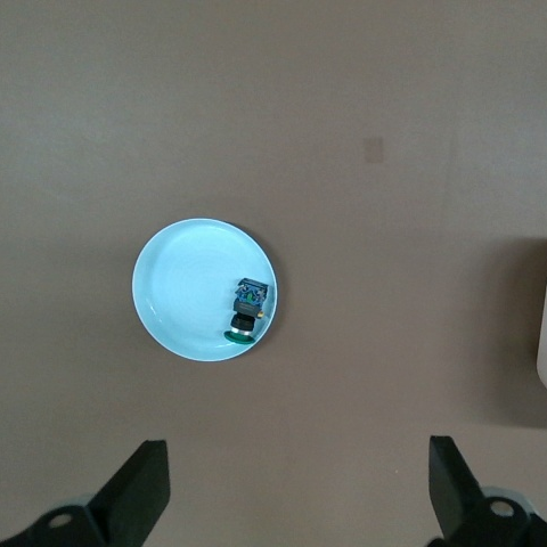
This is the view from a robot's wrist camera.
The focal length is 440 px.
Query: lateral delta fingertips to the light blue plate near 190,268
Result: 7 inches to the left
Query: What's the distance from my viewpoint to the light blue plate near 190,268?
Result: 22 inches
